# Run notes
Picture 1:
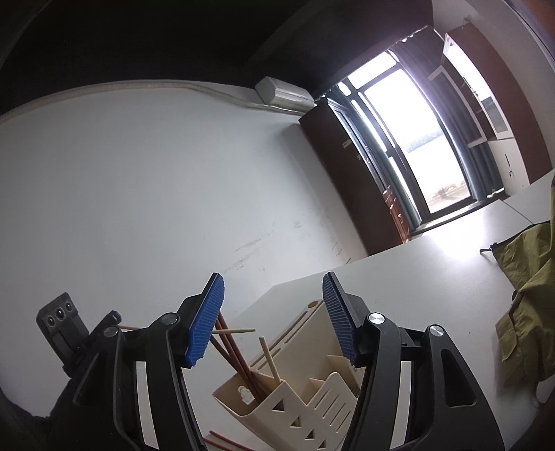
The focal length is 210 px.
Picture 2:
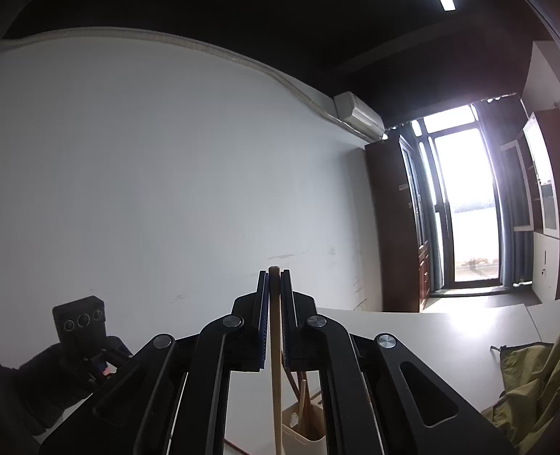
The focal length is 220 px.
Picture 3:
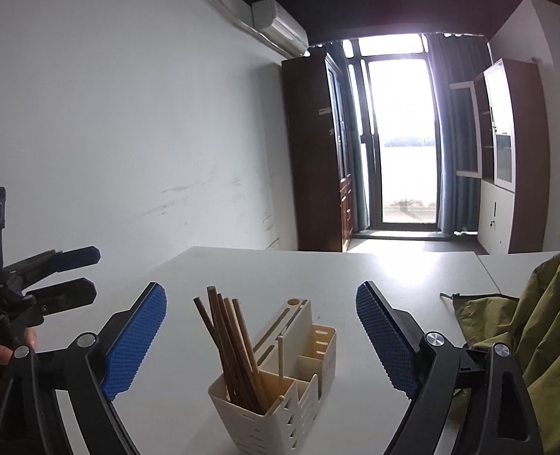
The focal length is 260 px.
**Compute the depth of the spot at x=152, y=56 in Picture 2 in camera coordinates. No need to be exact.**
3 ft

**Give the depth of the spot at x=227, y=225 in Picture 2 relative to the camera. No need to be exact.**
4 ft

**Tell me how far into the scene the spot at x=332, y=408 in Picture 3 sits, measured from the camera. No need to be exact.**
1 ft

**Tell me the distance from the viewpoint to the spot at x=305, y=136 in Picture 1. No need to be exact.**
7 ft

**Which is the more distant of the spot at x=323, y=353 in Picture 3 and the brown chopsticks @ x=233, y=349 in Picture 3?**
the spot at x=323, y=353 in Picture 3

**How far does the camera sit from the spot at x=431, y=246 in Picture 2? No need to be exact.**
8 ft

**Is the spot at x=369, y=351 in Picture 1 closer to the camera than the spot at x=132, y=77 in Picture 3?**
yes

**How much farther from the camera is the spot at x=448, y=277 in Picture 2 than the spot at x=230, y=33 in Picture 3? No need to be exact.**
3 ft

